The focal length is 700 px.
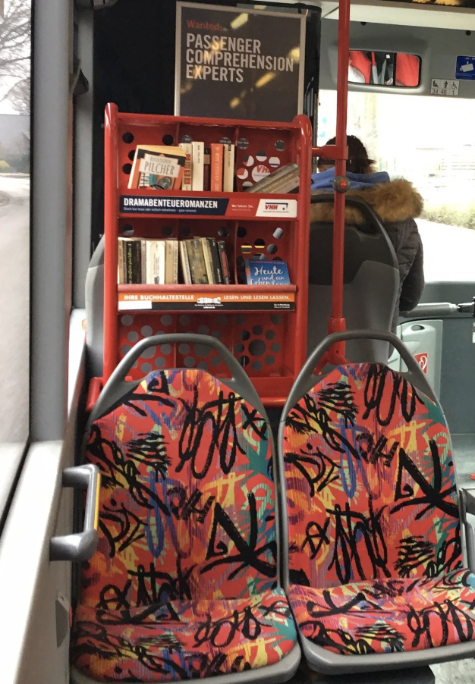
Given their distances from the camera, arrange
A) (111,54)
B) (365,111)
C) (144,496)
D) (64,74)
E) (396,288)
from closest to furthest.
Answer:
(64,74)
(144,496)
(396,288)
(111,54)
(365,111)

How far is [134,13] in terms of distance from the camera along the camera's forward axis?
10.2 ft

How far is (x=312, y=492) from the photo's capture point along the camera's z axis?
1.86m

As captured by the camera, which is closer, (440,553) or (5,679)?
(5,679)

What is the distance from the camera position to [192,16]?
2.37 metres

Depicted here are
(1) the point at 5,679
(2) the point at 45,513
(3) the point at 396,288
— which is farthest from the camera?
(3) the point at 396,288

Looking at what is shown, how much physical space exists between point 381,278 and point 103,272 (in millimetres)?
976

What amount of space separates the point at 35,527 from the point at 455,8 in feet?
11.5

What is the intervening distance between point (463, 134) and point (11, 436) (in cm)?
359

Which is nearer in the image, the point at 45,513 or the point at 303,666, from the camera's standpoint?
the point at 45,513

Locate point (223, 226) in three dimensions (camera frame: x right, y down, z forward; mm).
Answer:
(-45, -368, 2225)

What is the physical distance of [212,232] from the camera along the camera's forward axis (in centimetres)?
222

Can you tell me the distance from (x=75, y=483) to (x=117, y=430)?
32cm

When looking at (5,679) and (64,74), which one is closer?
(5,679)

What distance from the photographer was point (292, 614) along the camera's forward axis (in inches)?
66.3

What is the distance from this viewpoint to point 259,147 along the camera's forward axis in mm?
2193

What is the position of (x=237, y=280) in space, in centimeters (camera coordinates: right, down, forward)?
(0, -19, 219)

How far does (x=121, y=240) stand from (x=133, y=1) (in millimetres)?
1576

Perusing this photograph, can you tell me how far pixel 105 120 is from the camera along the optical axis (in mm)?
2006

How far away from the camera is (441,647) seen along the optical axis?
1600mm

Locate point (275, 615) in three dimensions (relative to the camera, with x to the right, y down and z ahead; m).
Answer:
(0.09, 0.65, 1.65)

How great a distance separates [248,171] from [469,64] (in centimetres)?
241

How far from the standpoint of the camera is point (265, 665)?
4.98ft
